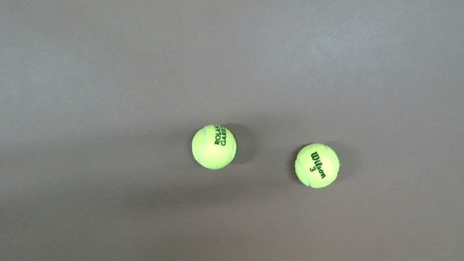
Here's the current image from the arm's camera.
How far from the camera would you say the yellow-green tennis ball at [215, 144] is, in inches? 19.2 inches
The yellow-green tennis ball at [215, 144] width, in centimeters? 6.4 centimeters
